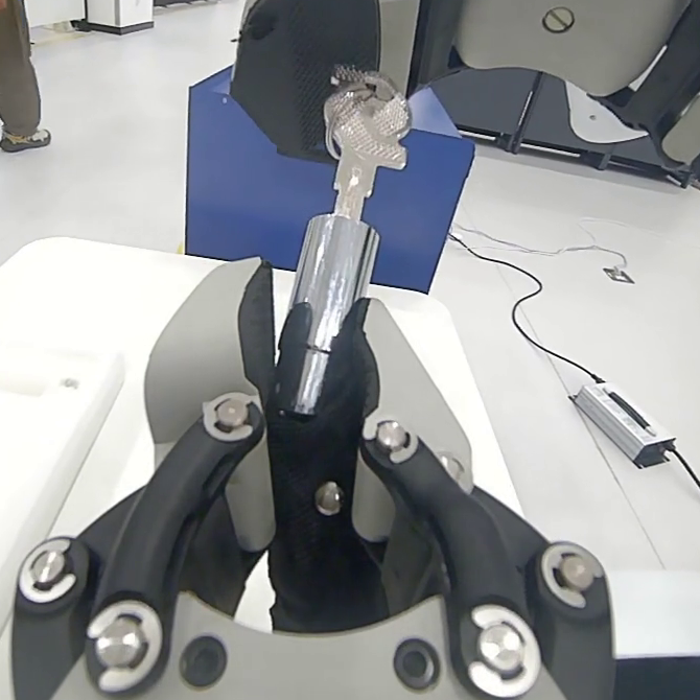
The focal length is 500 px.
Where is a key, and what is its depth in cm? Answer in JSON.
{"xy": [369, 116], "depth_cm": 14.1}
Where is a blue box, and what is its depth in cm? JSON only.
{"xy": [253, 200], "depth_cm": 74.9}
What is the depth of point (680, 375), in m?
1.780
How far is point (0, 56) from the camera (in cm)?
211.0
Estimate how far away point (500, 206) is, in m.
2.987
